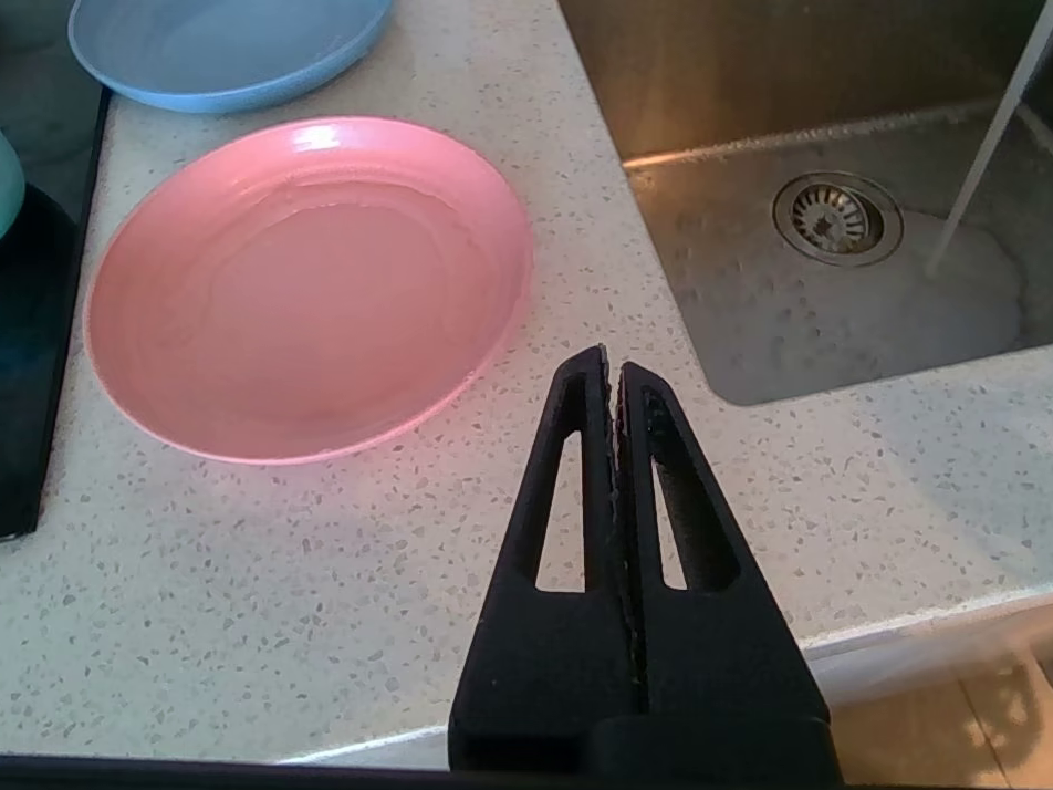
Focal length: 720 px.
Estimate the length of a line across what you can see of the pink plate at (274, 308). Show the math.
Physical size ≈ 20.7 cm
Opposite edges: (106, 392), (511, 190)
Size in pixels = √((511 - 106)² + (392 - 190)²) = 453 px
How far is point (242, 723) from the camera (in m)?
0.252
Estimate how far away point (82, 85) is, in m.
0.458
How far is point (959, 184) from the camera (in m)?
0.671
